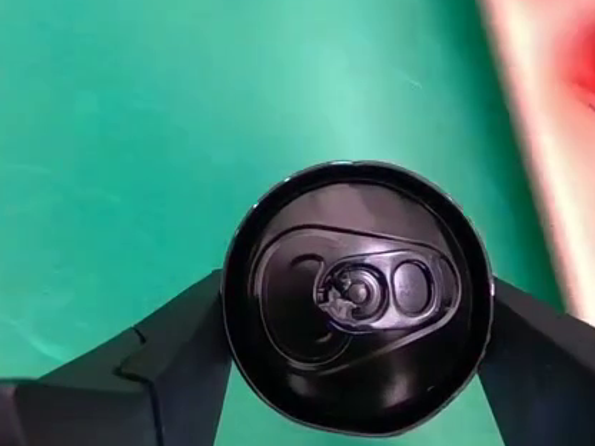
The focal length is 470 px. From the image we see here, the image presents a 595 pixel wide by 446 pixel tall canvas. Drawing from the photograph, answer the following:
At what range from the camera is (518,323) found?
0.263ft

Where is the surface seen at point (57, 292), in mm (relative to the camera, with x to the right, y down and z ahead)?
(-132, 38, 259)

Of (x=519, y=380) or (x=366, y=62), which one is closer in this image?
(x=519, y=380)

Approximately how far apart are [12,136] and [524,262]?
1.013 ft

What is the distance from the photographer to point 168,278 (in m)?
0.260

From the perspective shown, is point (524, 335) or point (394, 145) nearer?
point (524, 335)

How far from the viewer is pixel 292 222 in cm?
9.1

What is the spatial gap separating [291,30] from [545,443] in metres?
0.262

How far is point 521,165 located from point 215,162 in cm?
18.6

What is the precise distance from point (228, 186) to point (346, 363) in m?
0.195

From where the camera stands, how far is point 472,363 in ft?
0.277

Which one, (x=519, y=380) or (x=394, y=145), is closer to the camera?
(x=519, y=380)

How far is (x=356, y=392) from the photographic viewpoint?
87 mm

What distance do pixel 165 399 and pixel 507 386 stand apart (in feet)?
0.200

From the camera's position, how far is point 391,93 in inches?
10.96

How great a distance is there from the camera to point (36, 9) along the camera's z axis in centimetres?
27.6

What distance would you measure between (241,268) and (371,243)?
0.026m

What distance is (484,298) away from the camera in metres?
0.088

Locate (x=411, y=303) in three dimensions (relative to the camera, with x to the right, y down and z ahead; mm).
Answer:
(21, 15, 86)

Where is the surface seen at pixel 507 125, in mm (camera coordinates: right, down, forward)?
(130, -61, 280)

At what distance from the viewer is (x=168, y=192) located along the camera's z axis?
267 millimetres
